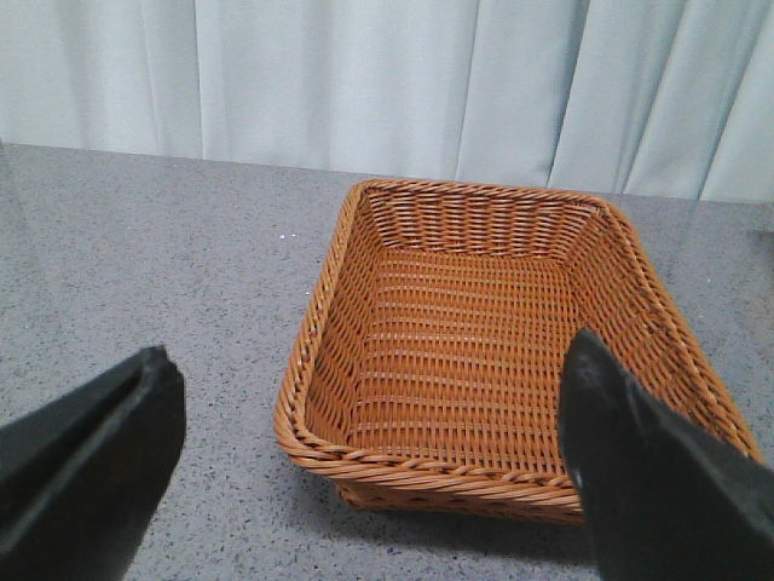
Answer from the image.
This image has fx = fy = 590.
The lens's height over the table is 28.5cm.
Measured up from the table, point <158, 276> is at 0.0cm.
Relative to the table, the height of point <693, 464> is 22.9cm.
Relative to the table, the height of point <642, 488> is 21.9cm.
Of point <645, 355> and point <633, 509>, point <633, 509> is higher.
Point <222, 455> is 0.0cm above the table.
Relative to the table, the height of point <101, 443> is 22.4cm.
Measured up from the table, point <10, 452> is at 23.0cm.
